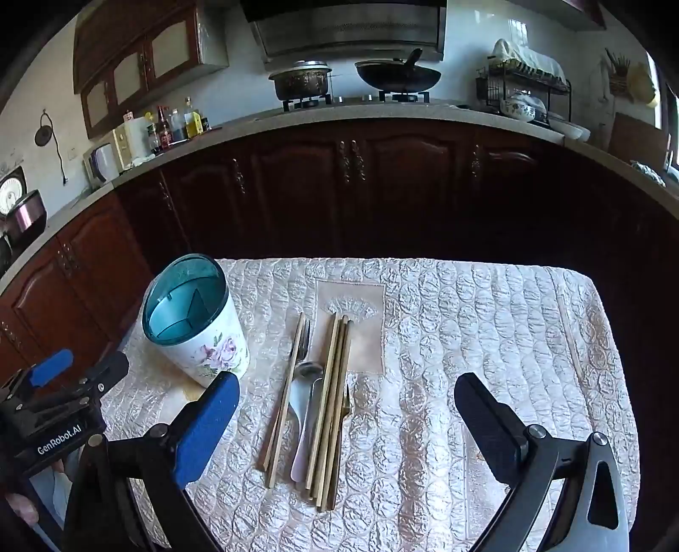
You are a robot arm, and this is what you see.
Depth reading at the point at [239, 264]? 42 centimeters
what is distance of the point at [223, 494] to the camera 20 centimeters
Estimate how far from the lens the point at [339, 503] is. 20 centimeters
Figure out whether the point at [229, 498] or the point at [486, 304] is nearer the camera. the point at [229, 498]
Between the point at [256, 114] and the point at [137, 418], which is nearer the lens? the point at [137, 418]
How much is the distance from the point at [239, 264] to the point at [256, 114]? 117 centimeters
